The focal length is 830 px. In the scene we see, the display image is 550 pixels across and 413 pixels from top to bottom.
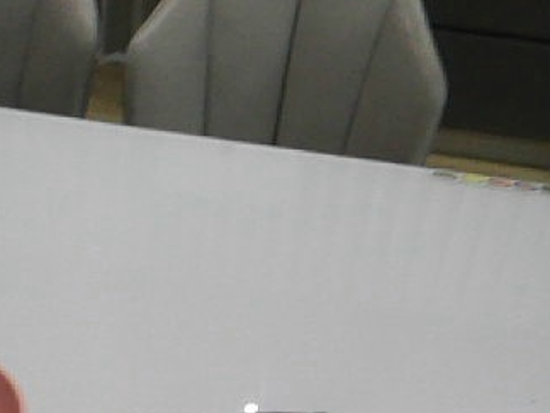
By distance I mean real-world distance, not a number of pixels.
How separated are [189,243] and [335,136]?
62.6 centimetres

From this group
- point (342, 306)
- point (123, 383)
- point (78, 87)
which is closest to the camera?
point (123, 383)

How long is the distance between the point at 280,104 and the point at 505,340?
0.745 meters

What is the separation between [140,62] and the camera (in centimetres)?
118.3

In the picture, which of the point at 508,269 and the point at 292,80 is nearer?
the point at 508,269

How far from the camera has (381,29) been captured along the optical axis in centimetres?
122.2

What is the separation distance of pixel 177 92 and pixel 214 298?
26.84 inches

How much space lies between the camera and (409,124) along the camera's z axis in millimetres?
1179

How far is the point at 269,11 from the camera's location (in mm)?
1261

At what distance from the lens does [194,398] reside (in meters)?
0.479

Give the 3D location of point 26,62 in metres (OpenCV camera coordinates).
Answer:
(-0.382, -0.222, 1.273)

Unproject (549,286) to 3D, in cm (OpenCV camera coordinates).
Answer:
(21.9, 6.5, 69.4)

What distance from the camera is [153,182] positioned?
2.523 feet

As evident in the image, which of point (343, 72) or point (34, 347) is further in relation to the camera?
point (343, 72)

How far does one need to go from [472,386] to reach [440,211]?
0.289 metres

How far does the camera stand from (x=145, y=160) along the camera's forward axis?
2.691ft

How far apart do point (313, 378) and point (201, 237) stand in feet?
0.648

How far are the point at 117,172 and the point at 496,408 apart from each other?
415mm

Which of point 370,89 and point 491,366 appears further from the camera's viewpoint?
point 370,89

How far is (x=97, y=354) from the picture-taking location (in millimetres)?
505

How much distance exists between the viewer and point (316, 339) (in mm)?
563

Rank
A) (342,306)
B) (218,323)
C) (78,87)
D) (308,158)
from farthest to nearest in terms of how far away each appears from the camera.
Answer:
(78,87)
(308,158)
(342,306)
(218,323)

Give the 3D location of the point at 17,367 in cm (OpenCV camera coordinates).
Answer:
(-15.1, 9.5, 47.9)
